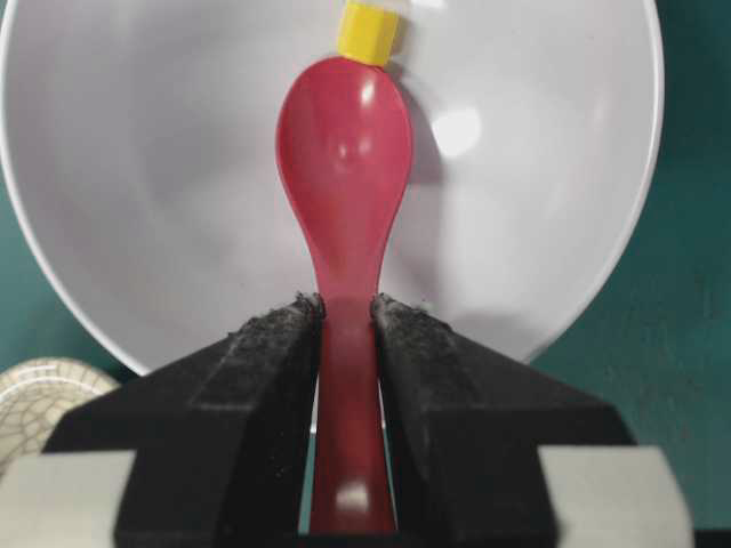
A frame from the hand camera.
1. How far is point (50,346) from where the picture was taken in cm? Leave out the unit.
25.6
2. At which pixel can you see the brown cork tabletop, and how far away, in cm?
Not found.
3. Where in the image do you see a tiny yellow hexagonal prism block, and how far from the camera (in cm)?
(368,30), 20.1 cm
4. The glossy pink-red soup spoon at (344,171) is how far from the camera in cm? Leave out the unit.
19.4
5. Report the depth value at point (684,369). I need it in cm. Leave out the unit.
23.6
